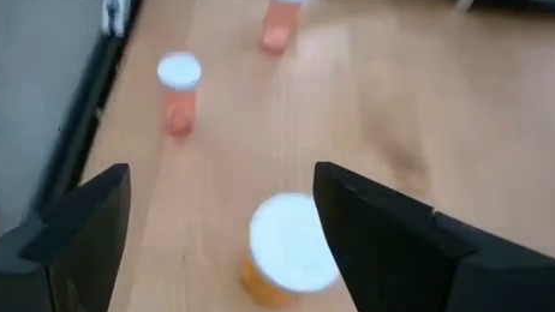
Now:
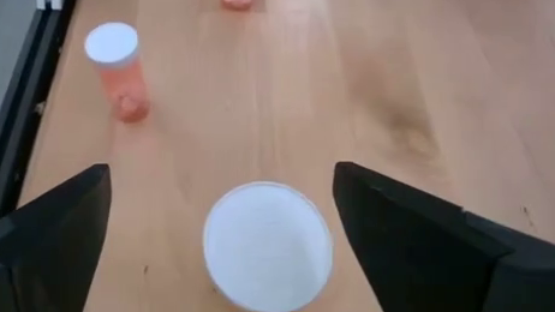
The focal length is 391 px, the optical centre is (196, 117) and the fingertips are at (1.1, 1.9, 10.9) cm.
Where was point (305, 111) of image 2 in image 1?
[324, 142]
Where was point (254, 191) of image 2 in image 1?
[286, 201]
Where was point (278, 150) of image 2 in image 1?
[299, 169]
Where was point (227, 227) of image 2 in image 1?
[271, 225]
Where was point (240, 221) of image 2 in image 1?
[281, 221]
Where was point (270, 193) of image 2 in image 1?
[300, 203]
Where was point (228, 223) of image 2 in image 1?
[272, 223]
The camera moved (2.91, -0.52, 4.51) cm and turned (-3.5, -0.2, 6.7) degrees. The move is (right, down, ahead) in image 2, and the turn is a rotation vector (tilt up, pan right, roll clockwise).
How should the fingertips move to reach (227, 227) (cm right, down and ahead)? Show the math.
Same point in image 1: (271, 225)
Lens distortion: small
Corrected for the turn = (271, 225) rotated by (3.5, 0.2, -6.7) degrees = (282, 190)
Parallax in x = 282 - 227 = 55 px
Pixels from centre = 282 - 196 = 86 px
Depth = (focal length * move right - pixels from centre * move ahead) / parallax = (391 * 2.91 - 86 * 4.51) / 55 = (1137.81 - 387.86) / 55 = 749.95 / 55 = 13.6 cm
Right of the camera = (x - centre x) * depth / focal length = (227 - 196) * 13.6 / 391 = 1.1 cm
Down from the camera = (y - centre y) * depth / focal length = (227 - 117) * 13.6 / 391 = 3.8 cm
From the fingertips = (right, down, depth) - fingertips = (1.1, 3.8, 13.6) - (1.1, 1.9, 10.9) = (0.0, 1.9, 2.7) cm
Would the fingertips close on that exact spot? no
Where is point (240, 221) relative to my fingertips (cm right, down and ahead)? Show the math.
Same point in image 1: (281, 221)
Lens distortion: small
Corrected for the turn = (281, 221) rotated by (3.5, 0.2, -6.7) degrees = (291, 185)
Parallax in x = 291 - 240 = 51 px
Pixels from centre = 291 - 196 = 95 px
Depth = (focal length * move right - pixels from centre * move ahead) / parallax = (391 * 2.91 - 95 * 4.51) / 51 = (1137.81 - 428.45) / 51 = 709.36 / 51 = 13.9 cm
Right of the camera = (x - centre x) * depth / focal length = (240 - 196) * 13.9 / 391 = 1.6 cm
Down from the camera = (y - centre y) * depth / focal length = (221 - 117) * 13.9 / 391 = 3.7 cm
From the fingertips = (right, down, depth) - fingertips = (1.6, 3.7, 13.9) - (1.1, 1.9, 10.9) = (0.5, 1.8, 3.0) cm
Would the fingertips close on that exact spot? no
